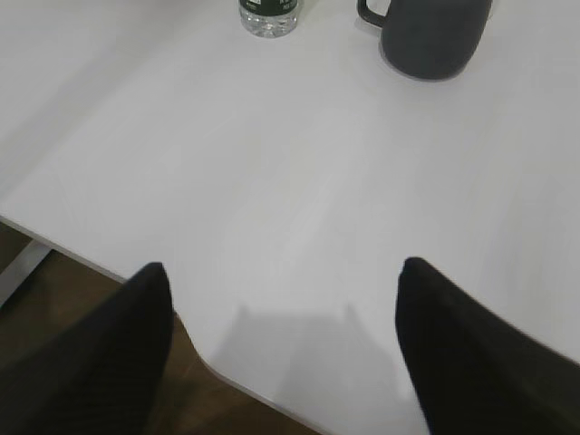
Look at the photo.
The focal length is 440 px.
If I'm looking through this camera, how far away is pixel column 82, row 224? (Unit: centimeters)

32.1 cm

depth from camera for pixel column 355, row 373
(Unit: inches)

10.8 in

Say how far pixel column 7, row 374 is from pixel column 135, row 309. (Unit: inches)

1.0 in

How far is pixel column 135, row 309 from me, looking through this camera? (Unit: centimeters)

9.2 cm

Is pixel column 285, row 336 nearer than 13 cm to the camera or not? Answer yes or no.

no

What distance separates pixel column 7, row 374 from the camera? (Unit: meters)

0.070 m

